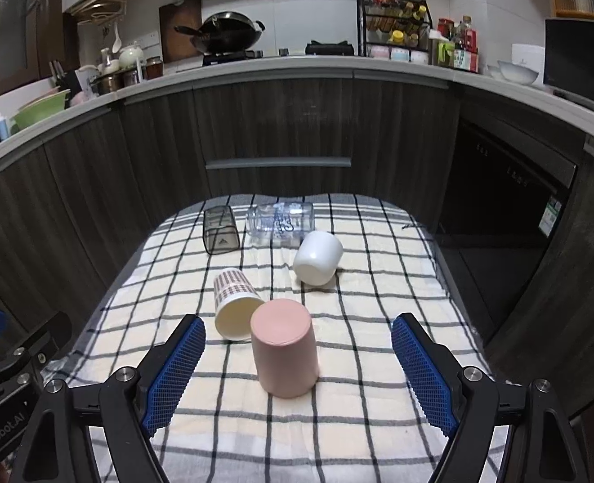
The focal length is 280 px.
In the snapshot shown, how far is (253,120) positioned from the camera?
0.948 meters

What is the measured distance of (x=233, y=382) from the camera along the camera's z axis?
29.7 centimetres

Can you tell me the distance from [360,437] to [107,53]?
6.337ft

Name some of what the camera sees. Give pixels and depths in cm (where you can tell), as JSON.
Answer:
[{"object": "clear printed jar", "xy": [280, 221]}, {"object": "white cup", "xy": [317, 264], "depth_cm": 39.4}, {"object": "pink cup", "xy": [284, 347], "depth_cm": 23.1}, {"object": "dark square cup", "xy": [221, 231]}, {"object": "plaid paper cup", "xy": [235, 308], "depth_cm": 32.6}]

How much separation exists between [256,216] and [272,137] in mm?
596

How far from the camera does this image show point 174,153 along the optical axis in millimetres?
1040

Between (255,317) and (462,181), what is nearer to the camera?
(255,317)

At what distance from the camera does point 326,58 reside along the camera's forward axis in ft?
2.516

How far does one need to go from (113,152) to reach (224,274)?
0.971 m

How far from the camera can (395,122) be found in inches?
35.30

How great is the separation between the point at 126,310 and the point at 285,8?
152.4 cm

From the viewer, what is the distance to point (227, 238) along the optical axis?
1.770ft

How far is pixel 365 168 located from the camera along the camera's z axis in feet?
3.353

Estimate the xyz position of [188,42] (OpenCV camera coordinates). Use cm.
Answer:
(-61.7, -112.8, 117.7)

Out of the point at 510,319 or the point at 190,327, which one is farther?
the point at 510,319

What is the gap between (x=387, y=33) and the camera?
1.047 metres

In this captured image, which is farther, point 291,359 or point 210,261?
point 210,261

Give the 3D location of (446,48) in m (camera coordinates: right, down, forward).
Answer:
(0.591, -0.766, 0.774)
